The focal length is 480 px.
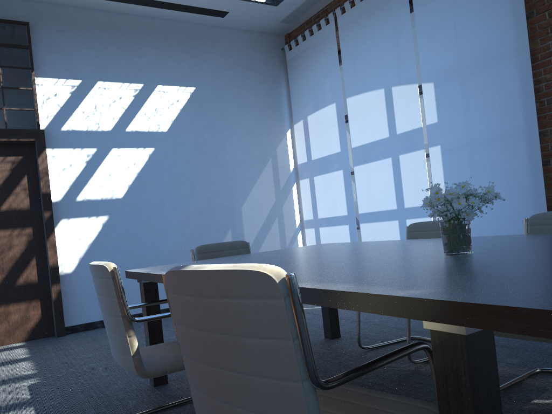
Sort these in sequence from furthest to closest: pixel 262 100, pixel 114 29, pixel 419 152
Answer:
1. pixel 262 100
2. pixel 114 29
3. pixel 419 152

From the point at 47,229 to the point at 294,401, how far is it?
5.25 metres

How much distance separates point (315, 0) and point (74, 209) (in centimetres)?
417

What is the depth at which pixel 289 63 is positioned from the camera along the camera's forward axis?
737cm

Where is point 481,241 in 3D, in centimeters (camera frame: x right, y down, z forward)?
(110, 8, 254)

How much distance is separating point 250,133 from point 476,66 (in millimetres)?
3401

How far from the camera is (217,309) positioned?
117cm

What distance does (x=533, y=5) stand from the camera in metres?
4.20

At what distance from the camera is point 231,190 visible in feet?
22.7

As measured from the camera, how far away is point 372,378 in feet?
9.76

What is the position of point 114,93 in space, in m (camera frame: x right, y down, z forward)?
(-2.07, -1.70, 6.13)

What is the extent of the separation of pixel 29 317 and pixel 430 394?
4.72 m

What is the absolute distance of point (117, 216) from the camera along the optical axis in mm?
6062

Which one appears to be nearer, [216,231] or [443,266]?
[443,266]

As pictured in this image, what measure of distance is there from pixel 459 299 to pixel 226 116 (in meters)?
6.30

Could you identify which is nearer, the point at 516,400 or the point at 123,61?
the point at 516,400

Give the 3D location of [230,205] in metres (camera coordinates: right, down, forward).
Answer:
(-0.66, -0.30, 6.88)

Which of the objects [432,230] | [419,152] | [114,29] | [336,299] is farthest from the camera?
[114,29]

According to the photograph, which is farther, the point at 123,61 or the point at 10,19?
the point at 123,61

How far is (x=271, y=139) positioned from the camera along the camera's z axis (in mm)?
7308

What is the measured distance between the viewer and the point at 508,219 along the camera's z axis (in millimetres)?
4511

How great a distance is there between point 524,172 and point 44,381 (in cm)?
444

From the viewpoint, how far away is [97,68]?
6.04m
